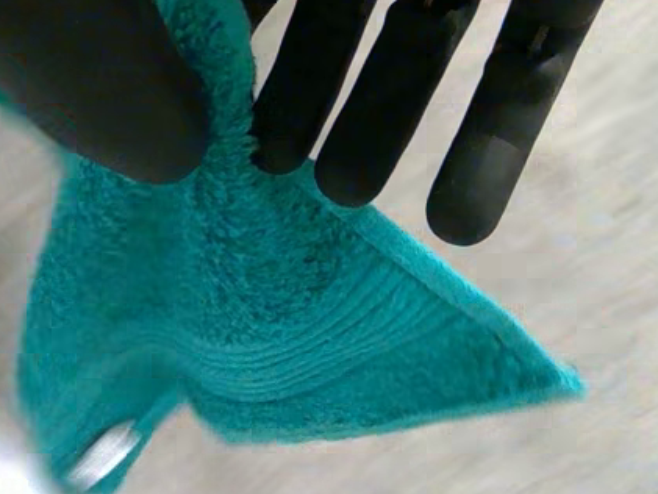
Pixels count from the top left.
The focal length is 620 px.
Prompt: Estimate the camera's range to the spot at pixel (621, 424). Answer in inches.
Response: around 22.7 in

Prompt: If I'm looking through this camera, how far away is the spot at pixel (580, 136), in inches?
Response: around 22.9 in

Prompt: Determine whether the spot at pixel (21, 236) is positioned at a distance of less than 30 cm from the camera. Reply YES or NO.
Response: NO

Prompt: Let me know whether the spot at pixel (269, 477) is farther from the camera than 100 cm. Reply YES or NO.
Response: NO

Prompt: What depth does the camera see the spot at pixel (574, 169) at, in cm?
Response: around 58.2 cm

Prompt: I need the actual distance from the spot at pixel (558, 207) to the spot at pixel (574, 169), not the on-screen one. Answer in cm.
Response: around 3.7 cm

